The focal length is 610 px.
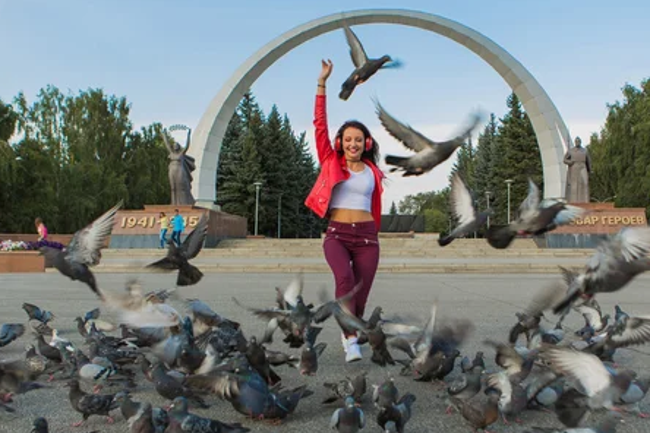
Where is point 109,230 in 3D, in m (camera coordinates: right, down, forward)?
(-1.20, 0.08, 3.44)

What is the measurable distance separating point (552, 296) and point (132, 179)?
54.7 meters

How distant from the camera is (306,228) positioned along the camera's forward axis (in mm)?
64023

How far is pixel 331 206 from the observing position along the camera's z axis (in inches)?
186

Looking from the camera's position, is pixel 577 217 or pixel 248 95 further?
pixel 248 95

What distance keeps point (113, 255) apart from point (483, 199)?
146ft

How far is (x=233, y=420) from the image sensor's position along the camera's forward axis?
324cm

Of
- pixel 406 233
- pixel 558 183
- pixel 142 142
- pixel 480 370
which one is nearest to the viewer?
pixel 480 370

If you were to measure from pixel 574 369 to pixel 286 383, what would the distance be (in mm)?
1968

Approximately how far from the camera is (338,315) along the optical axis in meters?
3.55

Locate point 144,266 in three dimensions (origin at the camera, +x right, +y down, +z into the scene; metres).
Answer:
(-1.04, 0.29, 3.53)

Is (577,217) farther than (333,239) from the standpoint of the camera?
No

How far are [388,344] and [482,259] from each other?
2092 centimetres

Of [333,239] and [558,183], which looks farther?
[558,183]

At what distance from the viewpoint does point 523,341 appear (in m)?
5.66

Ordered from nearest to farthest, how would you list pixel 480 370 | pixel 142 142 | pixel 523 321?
pixel 480 370 → pixel 523 321 → pixel 142 142

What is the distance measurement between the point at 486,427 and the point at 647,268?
1.09 metres

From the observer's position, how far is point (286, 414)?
123 inches

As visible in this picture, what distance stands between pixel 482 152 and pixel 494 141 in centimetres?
430

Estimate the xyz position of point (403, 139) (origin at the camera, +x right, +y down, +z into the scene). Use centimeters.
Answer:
(57, -56, 437)

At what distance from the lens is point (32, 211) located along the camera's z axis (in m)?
41.8

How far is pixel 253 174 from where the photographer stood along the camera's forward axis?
184 feet

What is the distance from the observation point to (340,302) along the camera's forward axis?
3862 millimetres
